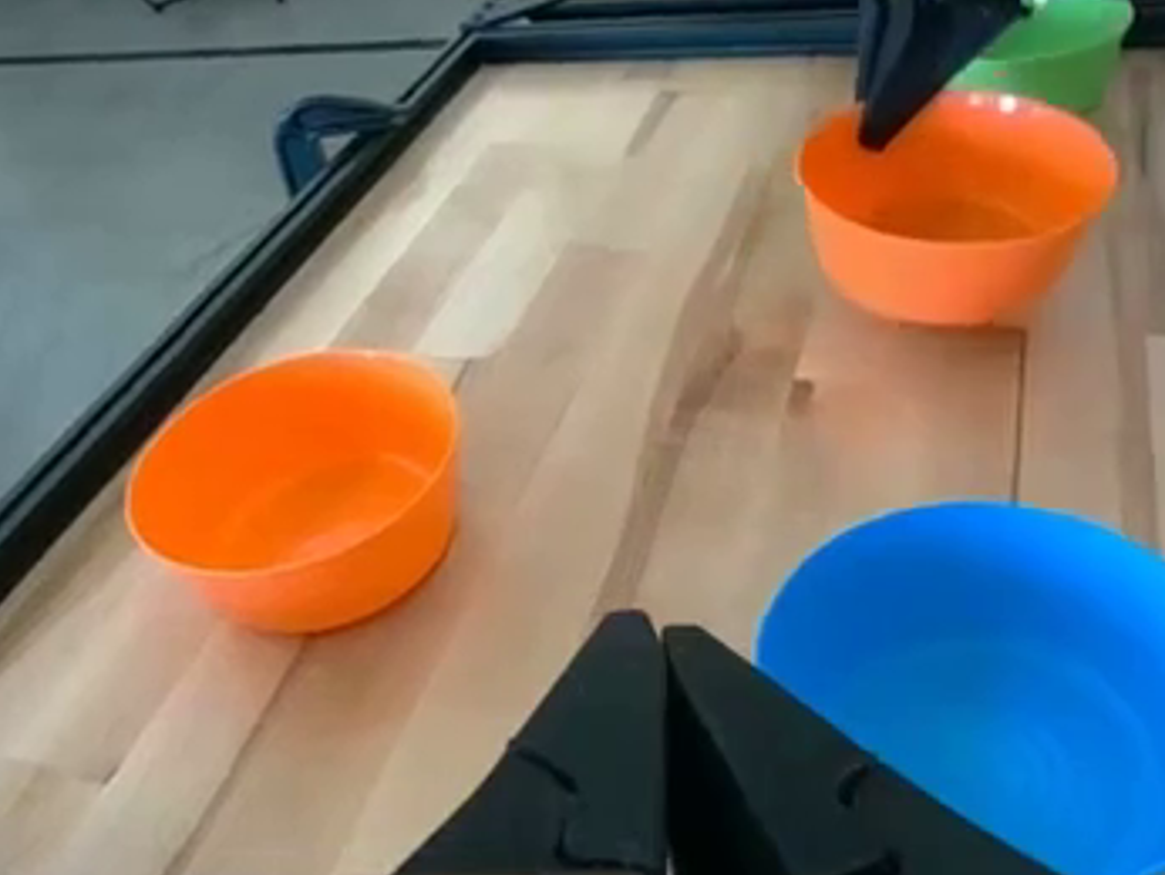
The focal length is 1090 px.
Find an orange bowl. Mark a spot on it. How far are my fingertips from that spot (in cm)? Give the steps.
Where the fingertips would meet: at (672, 669), depth ~ 11.0 cm
Orange bowl: at (297, 472), depth ~ 44.0 cm
Forward = object depth - fingertip depth = 44.0 - 11.0 = 33.0 cm
Right of the fingertips ~ -12.0 cm
Down from the fingertips ~ -2.1 cm
Distance = sqrt(forward**2 + right**2 + down**2) = sqrt(33.0**2 + (-12.0)**2 + (-2.1)**2) = 35.2 cm
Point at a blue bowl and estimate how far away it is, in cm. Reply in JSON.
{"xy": [1015, 654], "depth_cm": 31.9}
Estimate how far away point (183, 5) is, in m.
4.019
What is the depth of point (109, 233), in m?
2.736
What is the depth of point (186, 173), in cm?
293.9
